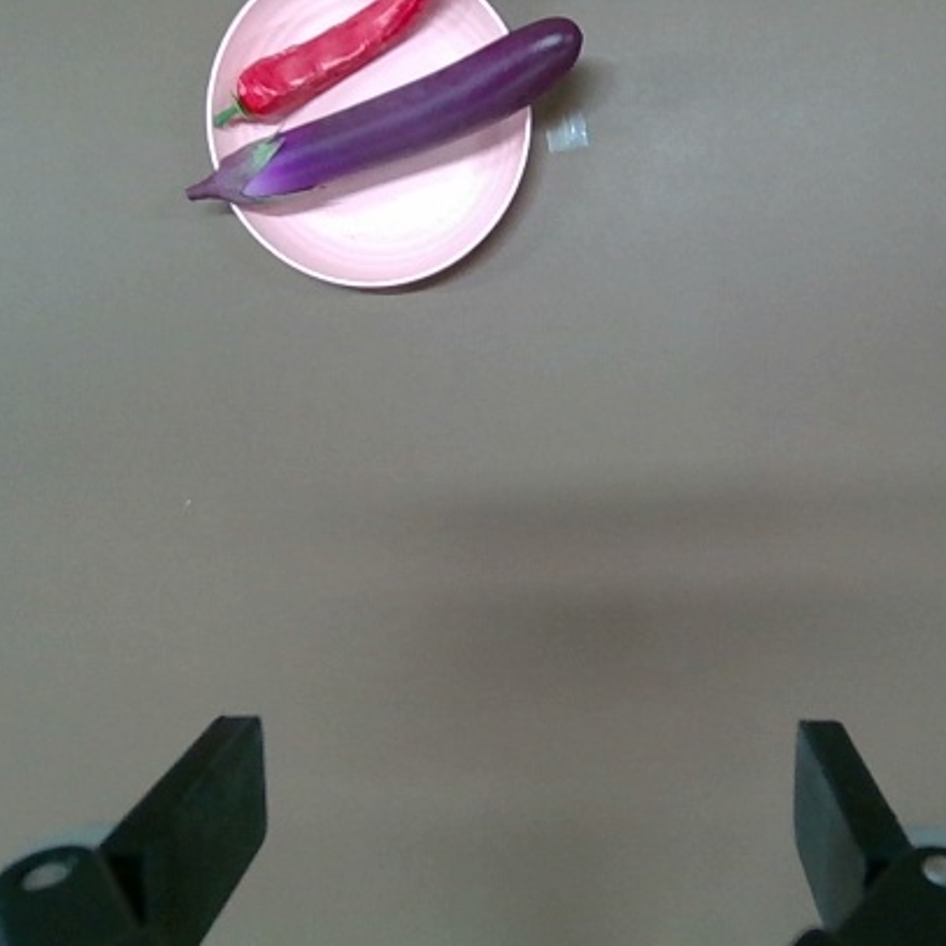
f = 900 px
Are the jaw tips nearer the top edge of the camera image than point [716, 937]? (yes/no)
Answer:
yes
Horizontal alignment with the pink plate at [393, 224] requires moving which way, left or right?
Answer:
left
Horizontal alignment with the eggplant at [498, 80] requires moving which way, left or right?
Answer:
left
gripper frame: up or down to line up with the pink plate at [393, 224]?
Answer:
up
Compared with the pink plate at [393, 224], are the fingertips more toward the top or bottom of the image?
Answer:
bottom
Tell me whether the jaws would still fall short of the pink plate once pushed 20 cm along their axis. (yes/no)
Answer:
yes
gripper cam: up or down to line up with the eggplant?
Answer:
up
